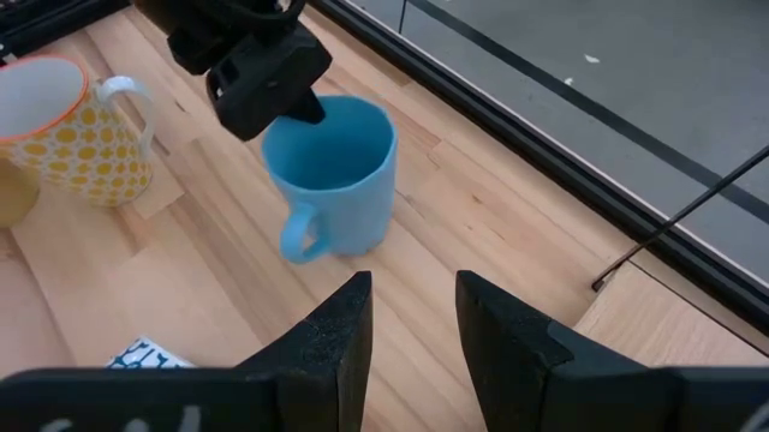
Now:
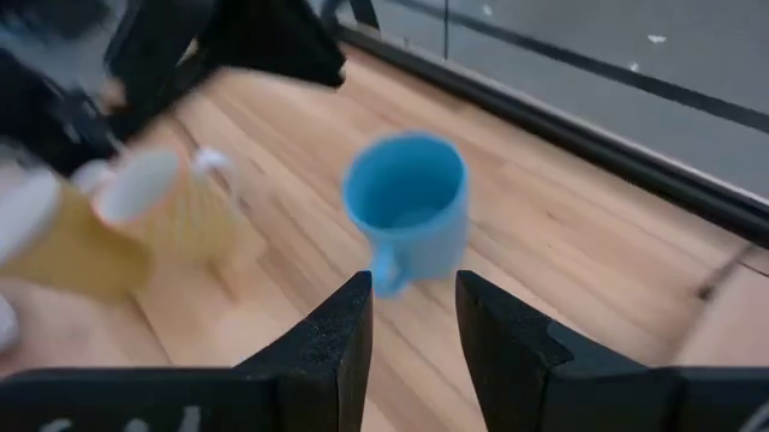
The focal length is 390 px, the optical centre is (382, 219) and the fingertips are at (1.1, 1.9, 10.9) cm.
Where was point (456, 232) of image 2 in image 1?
[382, 200]
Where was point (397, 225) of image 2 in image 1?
[317, 185]
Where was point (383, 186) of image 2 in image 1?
[316, 145]
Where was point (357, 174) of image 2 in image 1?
[286, 131]
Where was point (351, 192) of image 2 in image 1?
[274, 147]
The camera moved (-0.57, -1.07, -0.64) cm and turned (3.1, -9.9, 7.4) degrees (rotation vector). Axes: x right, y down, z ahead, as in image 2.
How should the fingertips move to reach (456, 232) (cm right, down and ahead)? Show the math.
Same point in image 1: (382, 200)
Lens distortion: small
Corrected for the turn = (382, 200) rotated by (-3.1, 9.9, -7.4) degrees = (449, 217)
Parallax in y = 217 − 232 = -15 px
Pixels from centre = 217 − 219 = -2 px
Depth = (focal length × move down − pixels from centre × move ahead) / parallax = (390 × (-1.07) − (-2) × (-0.64)) / (-15) = (-417.3 − 1.28) / (-15) = -418.58 / (-15) = 27.9 cm
Right of the camera = (x − centre x) × depth / focal length = (456 − 382) × 27.9 / 390 = 5.3 cm
Down from the camera = (y − centre y) × depth / focal length = (232 − 219) × 27.9 / 390 = 0.9 cm
From the fingertips = (right, down, depth) − fingertips = (5.3, 0.9, 27.9) − (1.1, 1.9, 10.9) = (4.2, -1.0, 17.0) cm
Between the fingers? no
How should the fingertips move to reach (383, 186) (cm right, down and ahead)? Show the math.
Same point in image 1: (316, 145)
Lens distortion: small
Corrected for the turn = (316, 145) rotated by (-3.1, 9.9, -7.4) degrees = (377, 172)
Parallax in y = 172 − 186 = -14 px
Pixels from centre = 172 − 219 = -47 px
Depth = (focal length × move down − pixels from centre × move ahead) / parallax = (390 × (-1.07) − (-47) × (-0.64)) / (-14) = (-417.3 − 30.08) / (-14) = -447.38 / (-14) = 32.0 cm
Right of the camera = (x − centre x) × depth / focal length = (383 − 382) × 32.0 / 390 = 0.1 cm
Down from the camera = (y − centre y) × depth / focal length = (186 − 219) × 32.0 / 390 = -2.7 cm
From the fingertips = (right, down, depth) − fingertips = (0.1, -2.7, 32.0) − (1.1, 1.9, 10.9) = (-1.0, -4.6, 21.1) cm
Between the fingers? no
